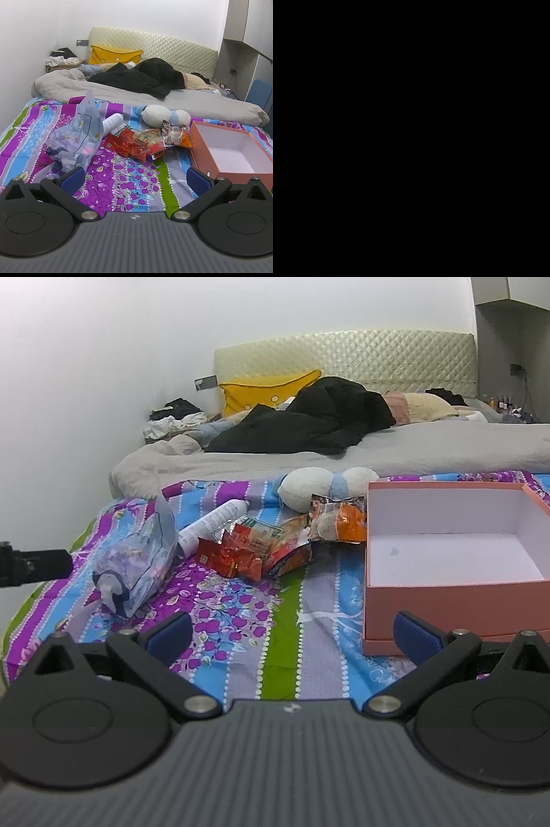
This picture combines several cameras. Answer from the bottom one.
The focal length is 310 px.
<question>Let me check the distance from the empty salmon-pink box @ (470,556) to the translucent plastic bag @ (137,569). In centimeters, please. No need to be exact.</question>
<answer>64</answer>
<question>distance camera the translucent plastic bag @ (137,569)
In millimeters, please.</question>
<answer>575</answer>
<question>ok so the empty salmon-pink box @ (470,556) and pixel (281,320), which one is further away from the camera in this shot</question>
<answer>pixel (281,320)</answer>
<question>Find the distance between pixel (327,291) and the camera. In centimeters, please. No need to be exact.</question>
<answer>153</answer>
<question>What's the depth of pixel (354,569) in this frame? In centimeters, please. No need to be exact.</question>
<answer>54</answer>
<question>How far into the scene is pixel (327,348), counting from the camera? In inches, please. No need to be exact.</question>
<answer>67</answer>
